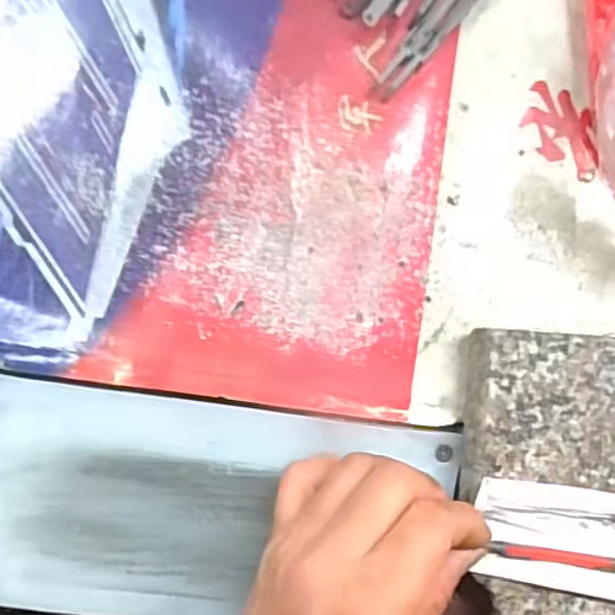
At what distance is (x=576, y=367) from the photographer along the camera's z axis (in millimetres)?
276

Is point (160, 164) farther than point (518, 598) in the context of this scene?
Yes

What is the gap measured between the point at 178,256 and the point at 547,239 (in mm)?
158

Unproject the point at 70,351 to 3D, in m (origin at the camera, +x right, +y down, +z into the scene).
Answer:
(-0.093, 0.021, 0.302)

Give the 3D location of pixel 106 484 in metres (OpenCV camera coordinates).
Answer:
(-0.080, 0.073, 0.290)

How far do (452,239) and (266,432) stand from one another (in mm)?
114

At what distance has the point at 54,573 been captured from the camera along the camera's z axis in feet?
0.94

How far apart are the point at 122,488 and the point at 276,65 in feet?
0.60

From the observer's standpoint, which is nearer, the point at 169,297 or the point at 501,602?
the point at 501,602

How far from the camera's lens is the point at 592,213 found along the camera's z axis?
0.31 m

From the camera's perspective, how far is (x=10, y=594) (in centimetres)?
28.6

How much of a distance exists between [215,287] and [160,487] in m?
0.09

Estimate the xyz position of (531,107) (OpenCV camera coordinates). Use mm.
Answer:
(100, -86, 314)

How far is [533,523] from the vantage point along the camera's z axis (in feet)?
0.86

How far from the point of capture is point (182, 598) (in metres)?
0.29

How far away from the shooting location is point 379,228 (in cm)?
30.7

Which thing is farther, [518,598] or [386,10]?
[386,10]

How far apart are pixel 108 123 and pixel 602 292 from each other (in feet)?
0.71

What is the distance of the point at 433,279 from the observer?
0.30 meters

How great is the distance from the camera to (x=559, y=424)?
27.3 centimetres

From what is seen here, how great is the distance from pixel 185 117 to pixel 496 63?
0.13 metres
